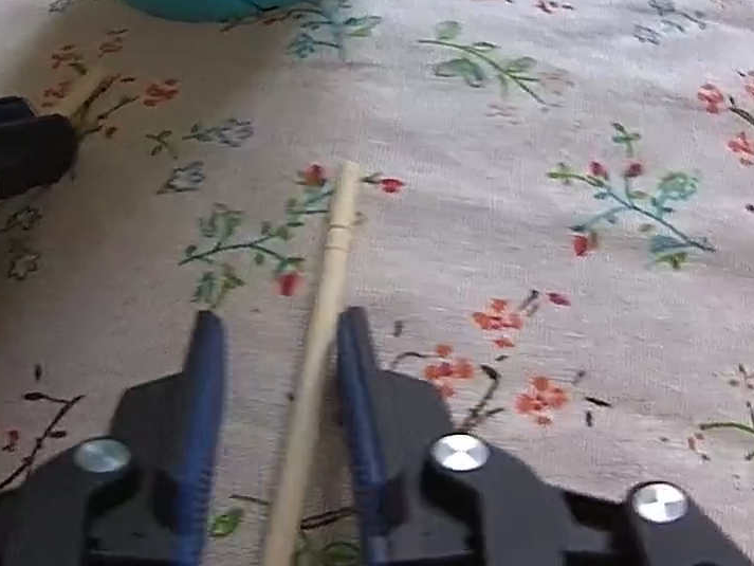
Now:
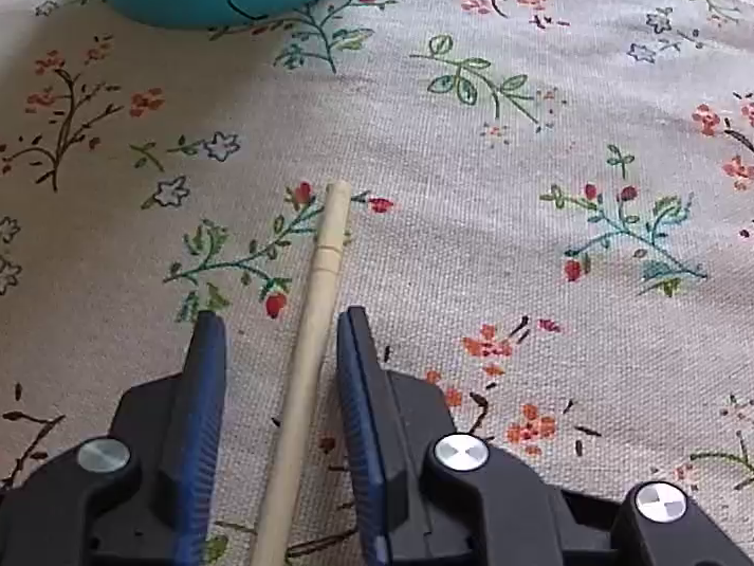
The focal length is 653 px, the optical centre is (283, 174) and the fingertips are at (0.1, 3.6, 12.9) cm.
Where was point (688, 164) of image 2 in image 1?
[694, 141]
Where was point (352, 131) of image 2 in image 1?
[361, 115]
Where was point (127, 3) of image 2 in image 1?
out of view
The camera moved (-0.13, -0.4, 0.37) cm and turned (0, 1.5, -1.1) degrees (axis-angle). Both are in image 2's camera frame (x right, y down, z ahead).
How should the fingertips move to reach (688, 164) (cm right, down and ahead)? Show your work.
Same point in image 1: (694, 141)
Lens distortion: too large to triangulate
Depth ≈ 14.4 cm
Right of the camera ≈ 10.4 cm
Down from the camera ≈ -0.3 cm
From the fingertips = (right, down, depth) - fingertips = (10.4, -0.3, 14.4) - (0.1, 3.6, 12.9) = (10.3, -3.9, 1.5) cm
Between the fingers? no
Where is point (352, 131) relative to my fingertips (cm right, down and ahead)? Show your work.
Same point in image 1: (361, 115)
Lens distortion: small
Corrected for the turn = (361, 115) rotated by (0, -1.5, 1.1) degrees = (345, 117)
Shift in y = 117 - 131 = -14 px
Pixels from centre = 117 - 174 = -57 px
Depth = (focal length · move down - pixels from centre · move ahead) / shift = (653 · (-0.4) - (-57) · 0.37) / (-14) = (-261.2 - (-21.09)) / (-14) = -240.11 / (-14) = 17.2 cm
Right of the camera = (x - centre x) · depth / focal length = (352 - 283) · 17.2 / 653 = 1.8 cm
Down from the camera = (y - centre y) · depth / focal length = (131 - 174) · 17.2 / 653 = -1.1 cm
From the fingertips = (right, down, depth) - fingertips = (1.8, -1.1, 17.2) - (0.1, 3.6, 12.9) = (1.7, -4.7, 4.3) cm
Between the fingers? no
